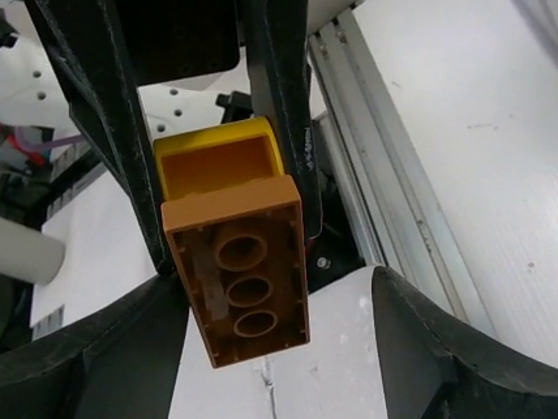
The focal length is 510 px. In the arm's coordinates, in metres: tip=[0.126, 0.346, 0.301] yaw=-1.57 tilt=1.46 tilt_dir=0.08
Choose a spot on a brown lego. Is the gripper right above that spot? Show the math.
Brown lego: at (234, 238)
Going straight down, the gripper lands at: (279, 277)
Offset right in the picture ~ 0.012 m, after correcting for the viewing angle (in raw pixels, the point is left of the landing spot)
Offset up in the picture ~ -0.005 m, after correcting for the viewing angle (in raw pixels, the point is above the landing spot)
Picture right, in the arm's axes = (cos(yaw), sin(yaw)) = (cos(-1.57), sin(-1.57)) = (0.001, -1.000)
Picture up, in the arm's axes = (-sin(yaw), cos(yaw)) = (1.000, 0.001)
Move = offset right * picture right + offset up * picture up = 0.012 * (0.001, -1.000) + (-0.005) * (1.000, 0.001) = (-0.005, -0.012) m
Goal = tip + move = (0.126, 0.346) + (-0.005, -0.012) = (0.121, 0.334) m
Length of the move = sqrt((-0.005)**2 + (-0.012)**2) = 0.013 m
Lined up (within 0.02 m)? 0.013 < 0.02, so yes
